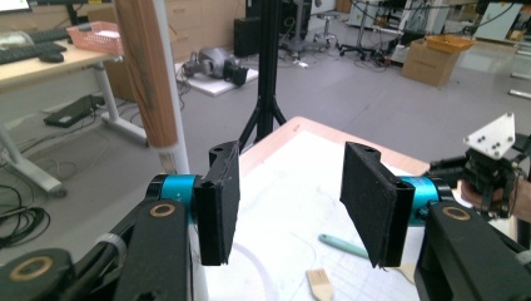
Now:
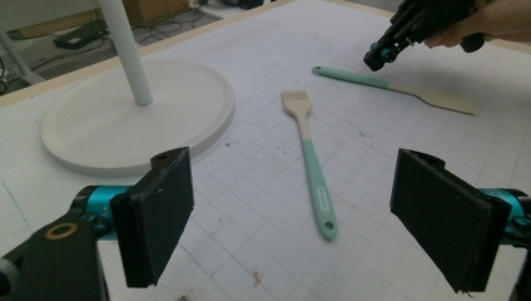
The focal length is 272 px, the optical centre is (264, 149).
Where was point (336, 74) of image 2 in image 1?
[344, 246]
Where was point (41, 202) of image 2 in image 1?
out of view
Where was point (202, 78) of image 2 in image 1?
[241, 261]
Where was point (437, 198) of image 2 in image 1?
on the gripper
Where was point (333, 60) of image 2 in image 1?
[338, 223]
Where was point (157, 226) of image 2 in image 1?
on the gripper
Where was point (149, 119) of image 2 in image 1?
out of view
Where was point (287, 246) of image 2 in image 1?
out of view
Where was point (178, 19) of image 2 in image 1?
hidden
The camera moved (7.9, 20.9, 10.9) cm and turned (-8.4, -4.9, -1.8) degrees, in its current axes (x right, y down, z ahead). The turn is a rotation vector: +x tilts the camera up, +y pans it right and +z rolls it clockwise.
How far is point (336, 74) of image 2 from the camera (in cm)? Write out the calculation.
In image 1: (344, 246)
Lens distortion: small
Without the rotation = (344, 246) rotated by (8.4, 4.9, 1.8) degrees = (364, 208)
Parallax in y = 208 - 74 = 134 px
Pixels from centre = 208 - 149 = 59 px
Depth = (focal length * move down - pixels from centre * move ahead) / parallax = (272 * 20.9 - 59 * 10.9) / 134 = (5684.8 - 643.1) / 134 = 5041.7 / 134 = 37.6 cm
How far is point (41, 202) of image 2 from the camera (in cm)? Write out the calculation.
In image 1: out of view, so can't triangulate
Depth: about 22.6 cm
